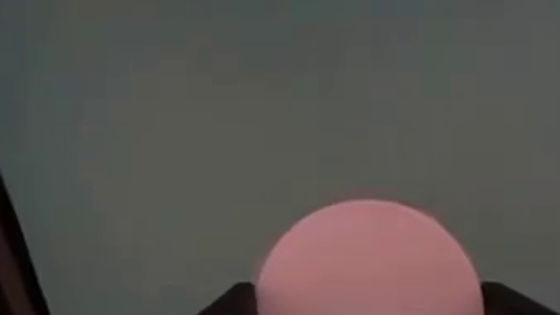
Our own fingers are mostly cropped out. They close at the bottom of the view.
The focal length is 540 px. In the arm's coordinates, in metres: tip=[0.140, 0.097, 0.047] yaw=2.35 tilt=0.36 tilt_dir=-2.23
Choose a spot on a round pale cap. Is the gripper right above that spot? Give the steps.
Round pale cap: pixel (368, 312)
Spot straight below the gripper: (372, 310)
Gap right in the picture ≈ -0.001 m
Gap up in the picture ≈ 0.001 m
Picture right, in the arm's axes = (cos(yaw), sin(yaw)) = (cos(2.35), sin(2.35)) = (-0.703, 0.711)
Picture up, in the arm's axes = (-sin(yaw), cos(yaw)) = (-0.711, -0.703)
Move = gap right × picture right + gap up × picture up = -0.001 × (-0.703, 0.711) + 0.001 × (-0.711, -0.703) = (0.000, -0.001) m
Goal = tip + move = (0.140, 0.097) + (0.000, -0.001) = (0.140, 0.096) m
Length of the move = √(0.000² + (-0.001)²) = 0.001 m
Lined up (within 0.02 m)? 0.001 < 0.02, so yes
